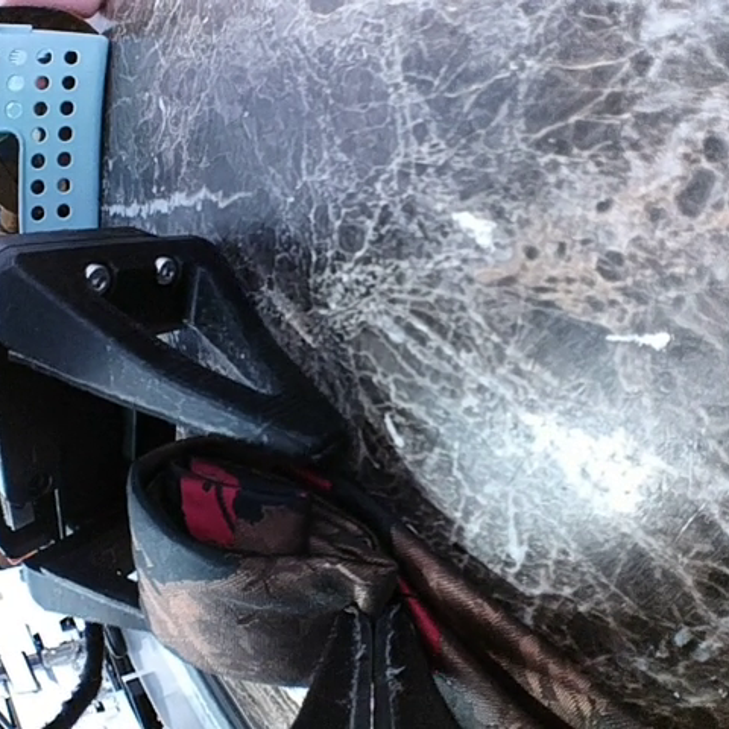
Measured only along the gripper's pointing direction, how far away from the fingertips is the grey-blue perforated basket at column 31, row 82 (m)? Answer: 0.186 metres.
If we only count the gripper's forward direction, how far is the fabric at column 254, row 545 from the fingertips (m)? Answer: 0.005 metres.
what correction lines the end effector up with the camouflage cloth at column 0, row 151? horizontal and vertical
Answer in m. Answer: Left: 0.197 metres, then up: 0.098 metres.
Should the TCP slide left or right to align with the fabric at column 254, row 545? Answer: Left.
How far laterally do the gripper fingers have to travel to be aligned with the grey-blue perforated basket (m)? Answer: Left: 0.178 metres.
In the direction the gripper is pointing, how far off is the camouflage cloth at column 0, row 151 (m)? Answer: 0.177 metres.
